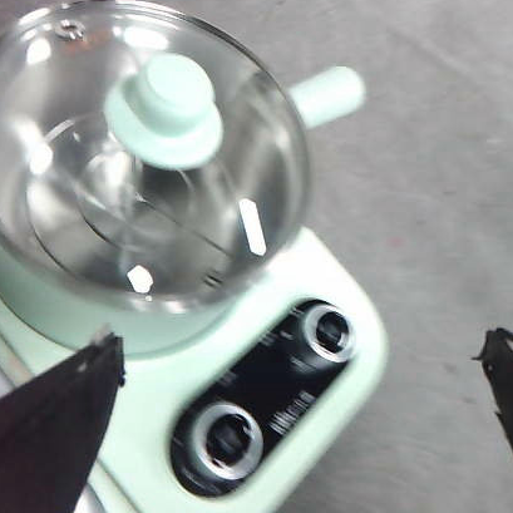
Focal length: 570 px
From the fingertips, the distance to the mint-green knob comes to 14.1 cm.
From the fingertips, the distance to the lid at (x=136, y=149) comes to 14.4 cm.
